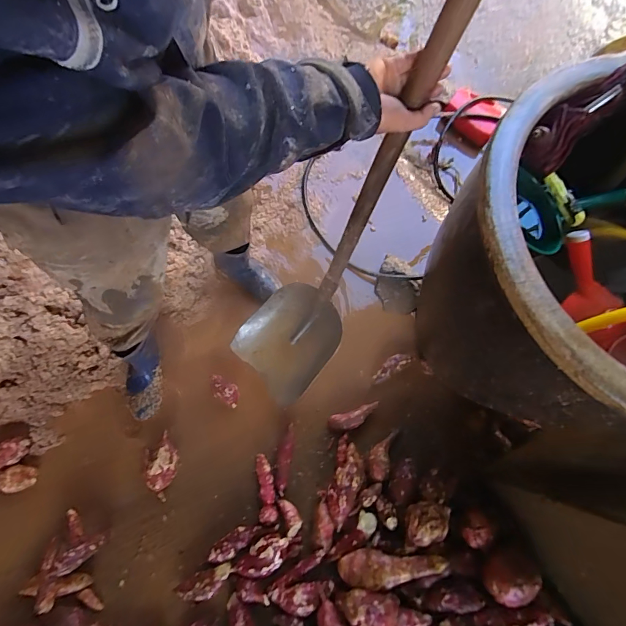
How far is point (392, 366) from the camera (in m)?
1.21
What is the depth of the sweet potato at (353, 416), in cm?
118.1
